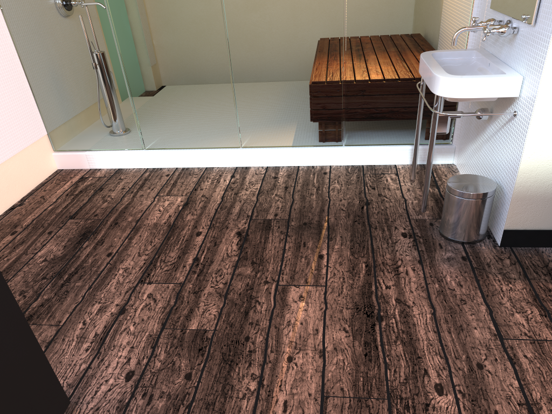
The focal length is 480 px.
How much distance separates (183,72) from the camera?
9.81 ft

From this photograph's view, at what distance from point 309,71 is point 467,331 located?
5.96 ft

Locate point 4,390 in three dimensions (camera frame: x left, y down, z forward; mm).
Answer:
(739, 446, 1298)

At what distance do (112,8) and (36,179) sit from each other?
48.4 inches

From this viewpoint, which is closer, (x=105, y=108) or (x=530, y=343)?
(x=530, y=343)

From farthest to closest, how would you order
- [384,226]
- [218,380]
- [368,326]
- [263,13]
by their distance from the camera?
1. [263,13]
2. [384,226]
3. [368,326]
4. [218,380]

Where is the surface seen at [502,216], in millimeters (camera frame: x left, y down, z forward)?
(-1047, -42, 2211)

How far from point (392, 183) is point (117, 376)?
192cm

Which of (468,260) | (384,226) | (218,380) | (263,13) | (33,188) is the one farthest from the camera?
(33,188)

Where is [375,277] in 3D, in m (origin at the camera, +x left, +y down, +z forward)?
(-0.44, 0.23, 2.11)

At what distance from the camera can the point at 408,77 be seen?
113 inches

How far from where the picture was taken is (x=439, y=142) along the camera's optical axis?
10.0 feet

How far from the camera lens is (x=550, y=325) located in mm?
1787

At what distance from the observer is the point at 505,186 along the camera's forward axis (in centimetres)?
216

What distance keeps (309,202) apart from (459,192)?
88cm

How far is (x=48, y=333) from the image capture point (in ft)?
6.32

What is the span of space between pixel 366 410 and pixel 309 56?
2.09 meters

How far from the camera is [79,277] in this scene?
88.3 inches

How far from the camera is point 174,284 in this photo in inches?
84.7

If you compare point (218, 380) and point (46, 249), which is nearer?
point (218, 380)

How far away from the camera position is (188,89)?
120 inches

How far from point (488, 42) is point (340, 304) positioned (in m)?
1.58

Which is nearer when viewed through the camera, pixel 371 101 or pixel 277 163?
pixel 371 101
